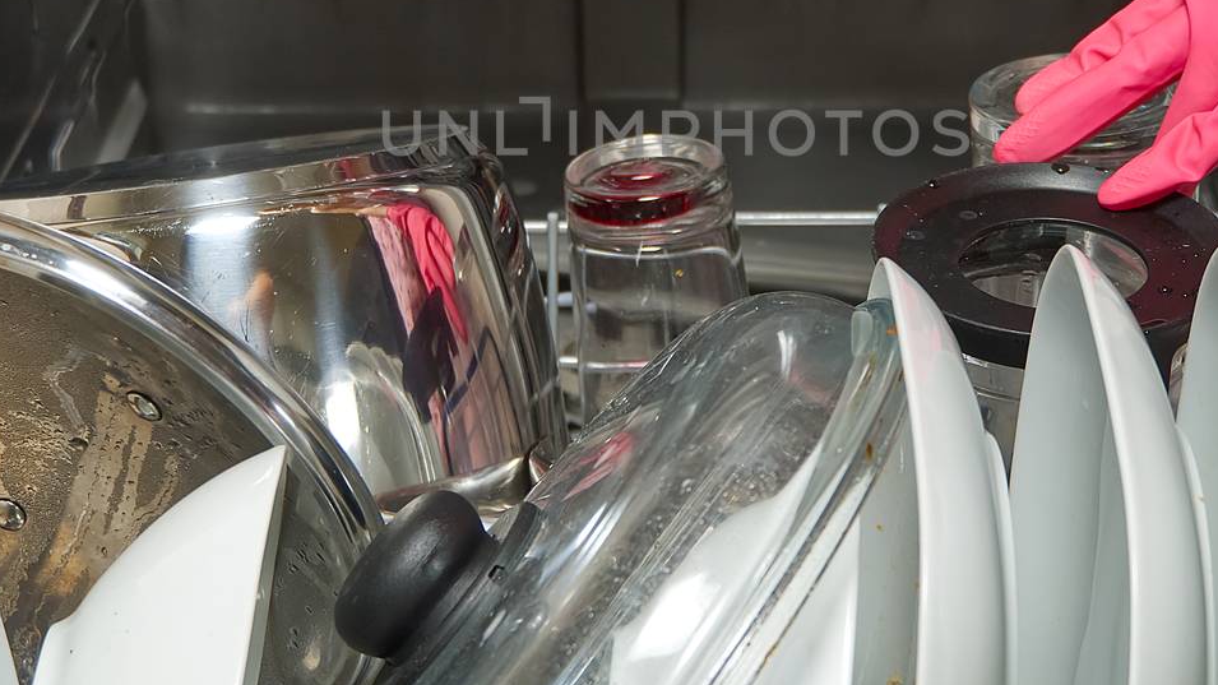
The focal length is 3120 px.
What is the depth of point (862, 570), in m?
0.787
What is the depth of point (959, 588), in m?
0.730
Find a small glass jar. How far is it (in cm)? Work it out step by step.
Pixel: (647, 254)
Opposite edges: (587, 422), (675, 137)
Size in the image = sqrt((675 - 587)**2 + (422 - 137)**2) = 298 px
True size ~ 10.3 cm
Depth = focal length * true size / size in the image = 3120 * 10.3 / 298 = 107.8 cm
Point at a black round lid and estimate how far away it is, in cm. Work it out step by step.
Pixel: (1026, 234)
Opposite edges: (875, 237), (1205, 262)
Size in the image = sqrt((1205 - 875)**2 + (262 - 237)**2) = 331 px
True size ~ 10.1 cm
Depth = focal length * true size / size in the image = 3120 * 10.1 / 331 = 95.2 cm
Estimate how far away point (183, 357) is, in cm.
88.3
